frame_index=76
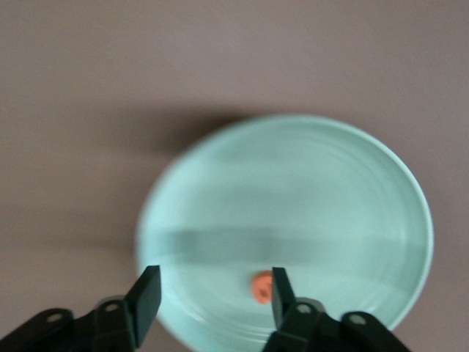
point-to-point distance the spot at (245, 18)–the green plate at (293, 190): 0.118 m.
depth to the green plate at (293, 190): 0.202 m.
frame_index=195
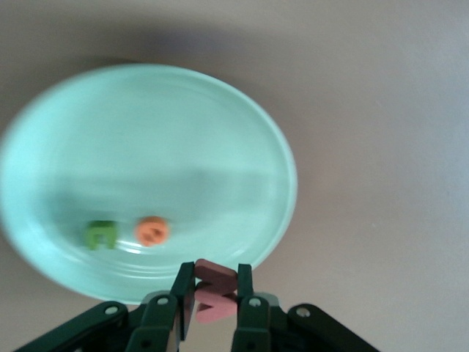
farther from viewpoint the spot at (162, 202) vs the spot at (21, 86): The spot at (162, 202).
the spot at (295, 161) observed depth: 0.236 m.
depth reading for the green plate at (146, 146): 0.201 m.
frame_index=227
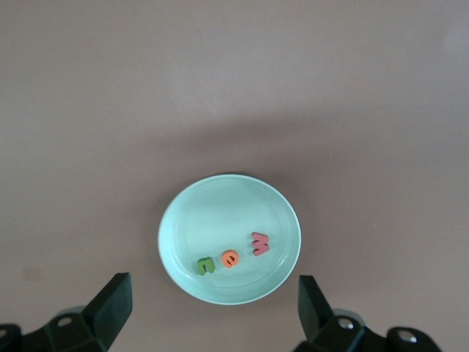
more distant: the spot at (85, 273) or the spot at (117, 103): The spot at (85, 273).
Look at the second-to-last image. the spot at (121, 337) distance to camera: 0.105 m.
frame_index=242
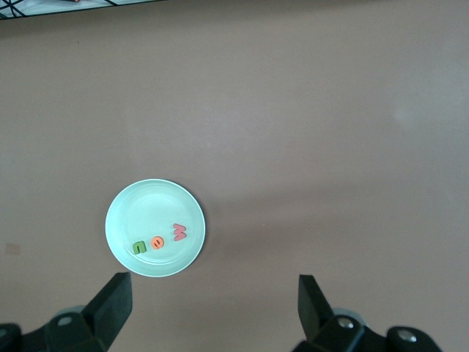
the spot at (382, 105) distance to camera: 0.575 m.
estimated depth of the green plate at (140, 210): 0.582 m.
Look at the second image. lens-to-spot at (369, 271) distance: 0.329 m.
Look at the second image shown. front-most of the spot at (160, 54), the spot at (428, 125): The spot at (160, 54).
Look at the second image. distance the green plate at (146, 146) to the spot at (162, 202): 0.048 m.
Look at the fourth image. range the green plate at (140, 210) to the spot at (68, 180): 0.162 m.
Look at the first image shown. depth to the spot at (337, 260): 0.216 m.
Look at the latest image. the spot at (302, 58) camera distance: 0.568 m.
